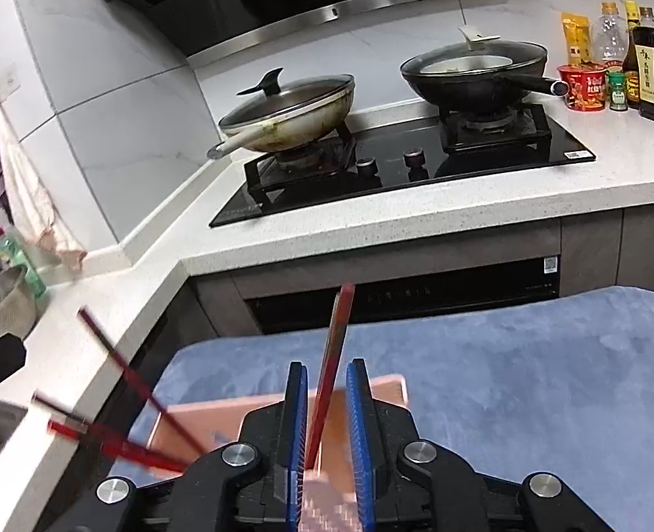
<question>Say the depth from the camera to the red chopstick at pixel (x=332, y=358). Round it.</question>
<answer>23 centimetres</answer>
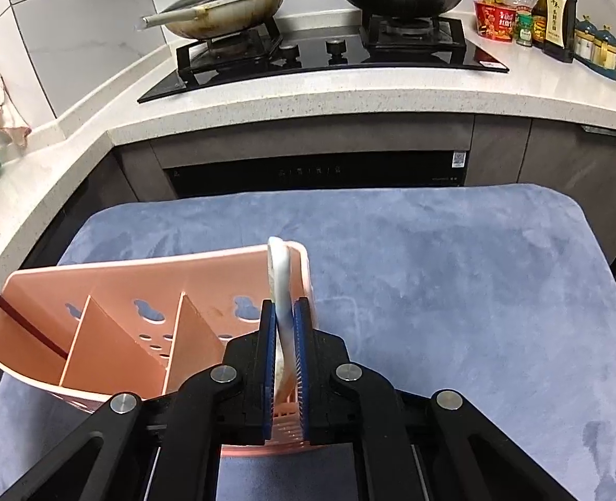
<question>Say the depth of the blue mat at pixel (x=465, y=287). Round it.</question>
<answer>26 centimetres</answer>
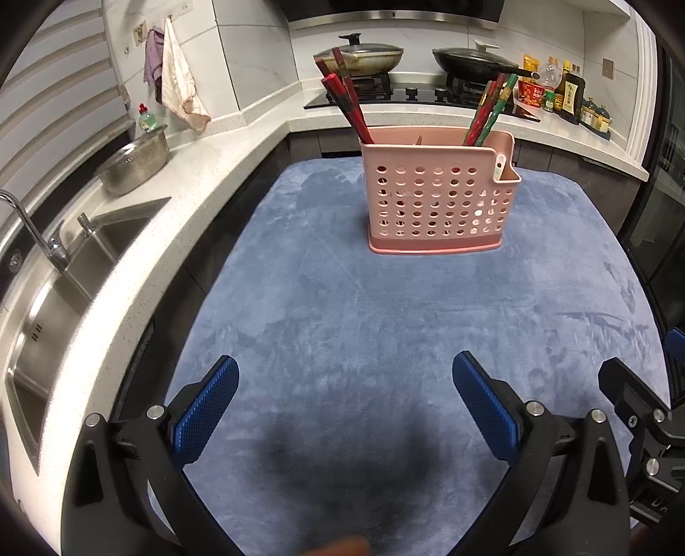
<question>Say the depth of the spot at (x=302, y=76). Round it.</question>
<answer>97 centimetres</answer>
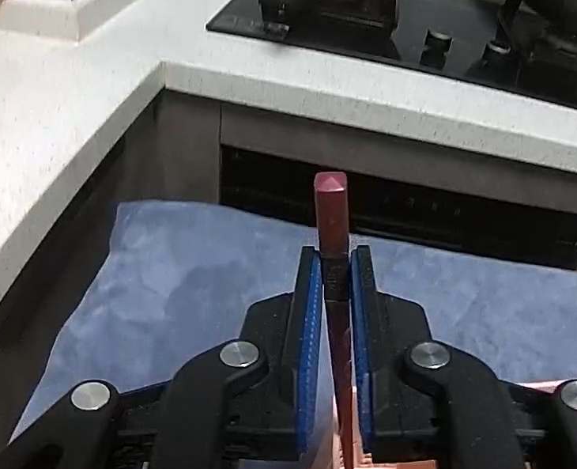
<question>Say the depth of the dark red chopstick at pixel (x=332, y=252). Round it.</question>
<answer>12 centimetres</answer>
